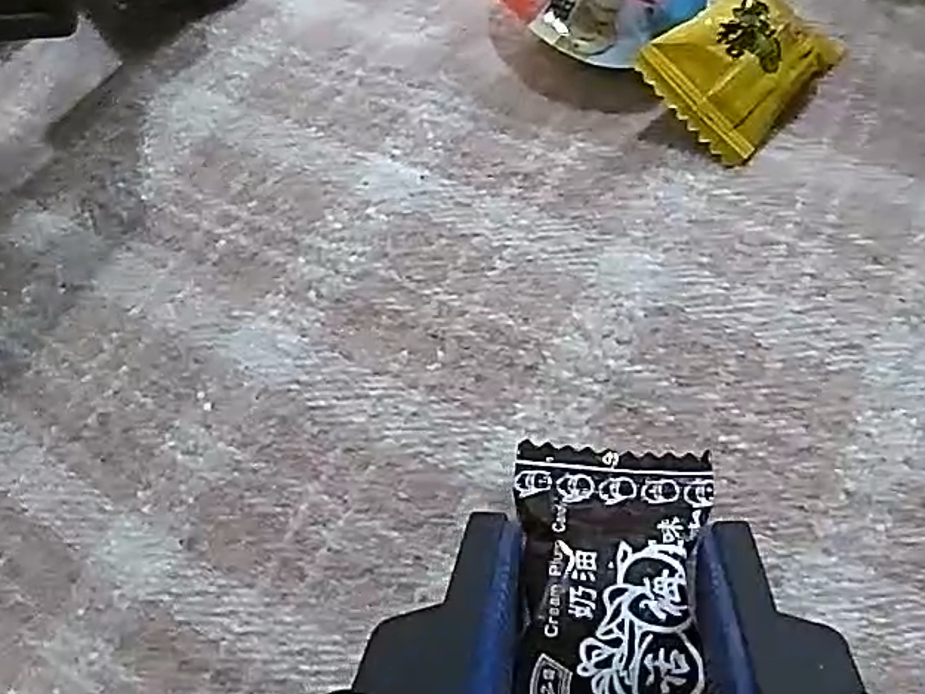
**If rows were numbered upward starting from the bottom edge, which of the black candy packet @ column 611, row 676 or the yellow packet @ column 727, row 70 would be in a higher-numbered row?**
the yellow packet

**A robot ignoring depth compares the image sizes of the yellow packet @ column 727, row 70 and the black candy packet @ column 611, row 676. Would it overestimate or underestimate the true size of the black candy packet @ column 611, row 676 relative to the yellow packet @ column 727, row 70?**
overestimate

